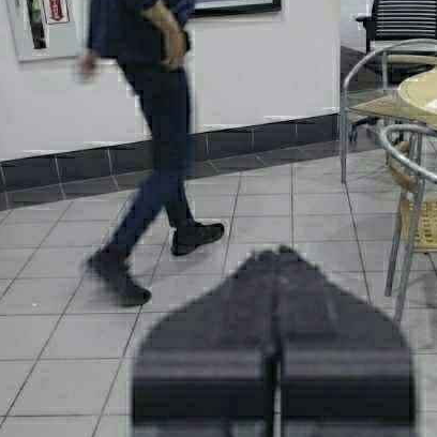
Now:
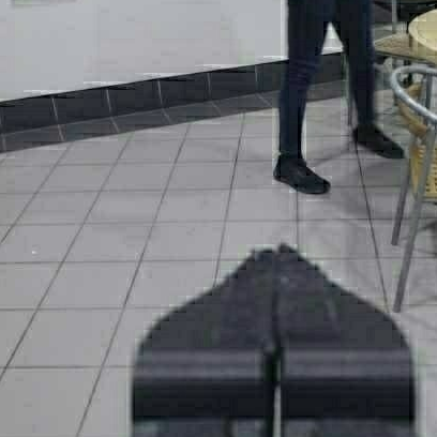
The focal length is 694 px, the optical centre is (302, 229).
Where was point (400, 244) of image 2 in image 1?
[392, 295]
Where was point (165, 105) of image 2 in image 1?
[165, 164]
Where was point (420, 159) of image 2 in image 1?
[410, 212]
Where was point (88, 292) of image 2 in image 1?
[88, 343]
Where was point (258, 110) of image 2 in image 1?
[254, 169]
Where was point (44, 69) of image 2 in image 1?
[48, 129]
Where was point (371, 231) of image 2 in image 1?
[364, 283]
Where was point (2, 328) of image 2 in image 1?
[3, 378]
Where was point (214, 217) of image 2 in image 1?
[212, 271]
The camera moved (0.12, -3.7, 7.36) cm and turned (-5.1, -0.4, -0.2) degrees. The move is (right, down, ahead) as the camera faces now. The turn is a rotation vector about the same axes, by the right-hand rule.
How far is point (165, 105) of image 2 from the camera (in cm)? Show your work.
In image 1: (165, 164)
Lens distortion: small
Without the rotation = (165, 164) rotated by (5.1, 0.4, 0.2) degrees = (169, 101)
Shift in x = 169 - 165 = 4 px, too small to triangulate
Depth: about 365.5 cm
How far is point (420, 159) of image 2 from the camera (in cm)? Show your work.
In image 1: (410, 212)
Lens distortion: small
Without the rotation = (410, 212) rotated by (5.1, 0.4, 0.2) degrees = (416, 150)
Shift in y = 150 - 159 = -9 px, too small to triangulate
Depth: about 215.1 cm
